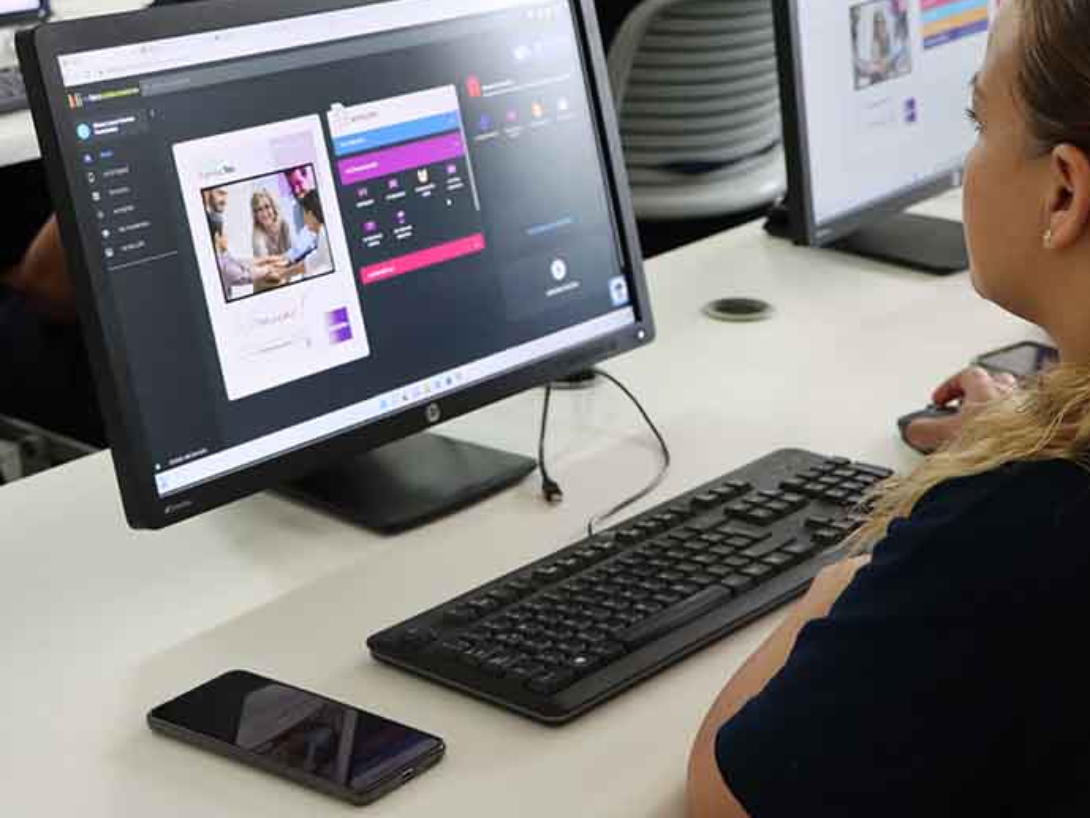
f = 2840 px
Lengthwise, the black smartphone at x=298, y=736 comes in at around 0.2 metres.
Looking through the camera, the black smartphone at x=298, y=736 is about 1.7 metres away.
